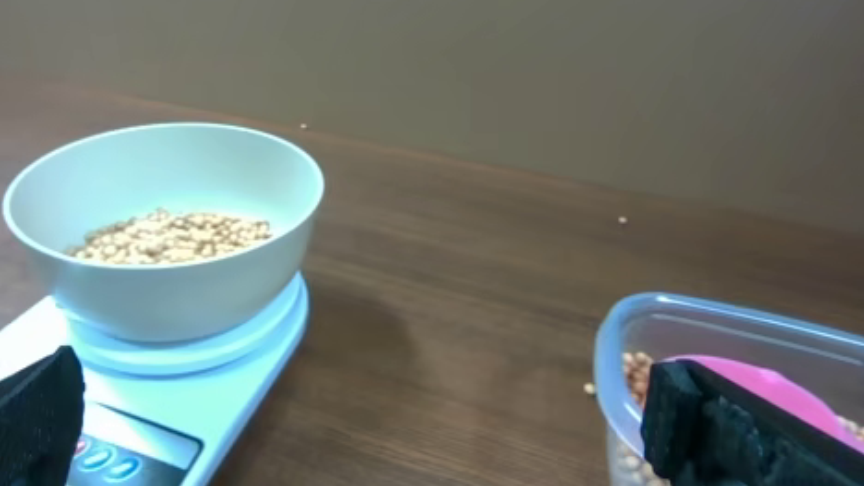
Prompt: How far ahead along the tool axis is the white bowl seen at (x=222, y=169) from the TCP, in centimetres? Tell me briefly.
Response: Approx. 30.0 cm.

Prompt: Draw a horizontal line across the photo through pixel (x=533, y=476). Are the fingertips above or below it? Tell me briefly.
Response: The fingertips appear above pixel (x=533, y=476) in the photo.

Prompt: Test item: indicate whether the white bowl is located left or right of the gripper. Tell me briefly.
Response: It's left for the white bowl.

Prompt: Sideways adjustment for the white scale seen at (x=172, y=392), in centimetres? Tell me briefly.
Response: About 10.3 cm left, I think.

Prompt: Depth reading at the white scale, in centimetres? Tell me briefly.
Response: It's about 30.0 cm away.

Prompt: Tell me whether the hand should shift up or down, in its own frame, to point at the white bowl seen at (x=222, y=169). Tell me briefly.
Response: Shift down.

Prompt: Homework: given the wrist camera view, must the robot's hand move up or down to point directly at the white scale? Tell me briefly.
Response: Down.

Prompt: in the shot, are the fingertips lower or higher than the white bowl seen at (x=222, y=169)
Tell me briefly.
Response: The fingertips are lower in the shot.

